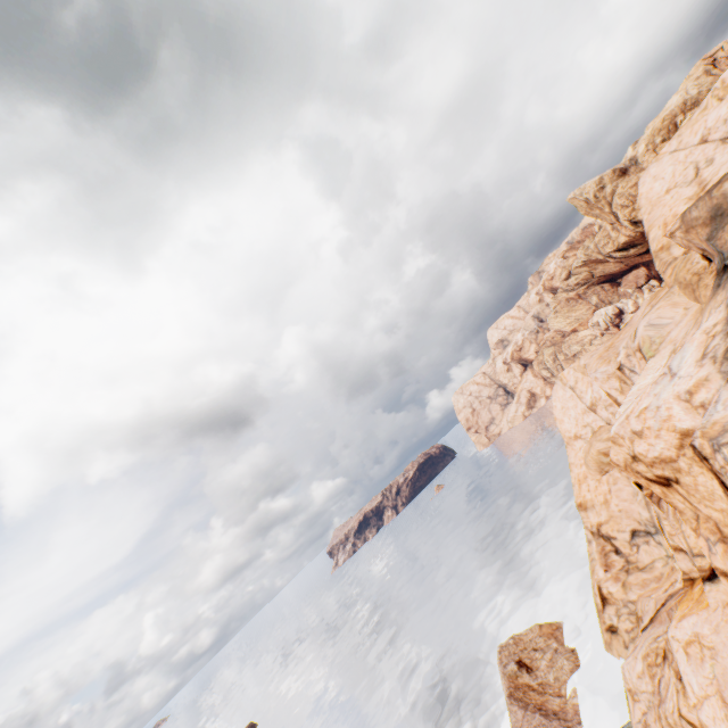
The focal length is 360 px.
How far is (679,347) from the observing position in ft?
67.1

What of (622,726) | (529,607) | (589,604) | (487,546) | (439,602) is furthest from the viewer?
(487,546)

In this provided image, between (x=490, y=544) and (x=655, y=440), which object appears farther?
(x=490, y=544)

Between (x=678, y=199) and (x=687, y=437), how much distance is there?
24404 mm

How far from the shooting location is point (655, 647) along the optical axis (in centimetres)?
2119

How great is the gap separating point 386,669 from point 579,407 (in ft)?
186

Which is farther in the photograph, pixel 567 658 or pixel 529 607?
pixel 529 607

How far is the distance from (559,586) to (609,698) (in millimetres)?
16851

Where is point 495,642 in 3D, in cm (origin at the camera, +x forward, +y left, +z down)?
(4553, -1643, 3479)

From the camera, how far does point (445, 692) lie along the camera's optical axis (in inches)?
1768

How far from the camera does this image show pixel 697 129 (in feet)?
91.3

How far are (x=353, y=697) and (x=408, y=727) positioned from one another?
2305 centimetres

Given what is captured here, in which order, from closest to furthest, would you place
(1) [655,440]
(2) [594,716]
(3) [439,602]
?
(1) [655,440], (2) [594,716], (3) [439,602]

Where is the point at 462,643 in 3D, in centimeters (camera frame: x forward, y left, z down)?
(5091, -1376, 3905)

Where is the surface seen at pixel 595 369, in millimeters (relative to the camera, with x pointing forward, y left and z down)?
(30672, -19505, 431)

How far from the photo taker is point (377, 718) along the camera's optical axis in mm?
51719

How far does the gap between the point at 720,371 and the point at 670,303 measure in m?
15.7

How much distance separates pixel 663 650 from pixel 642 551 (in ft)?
55.2

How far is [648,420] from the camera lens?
13.5 meters

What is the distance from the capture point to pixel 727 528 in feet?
40.3

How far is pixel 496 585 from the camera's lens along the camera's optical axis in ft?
187

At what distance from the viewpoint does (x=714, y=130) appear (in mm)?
26344

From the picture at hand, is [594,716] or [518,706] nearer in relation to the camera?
[594,716]
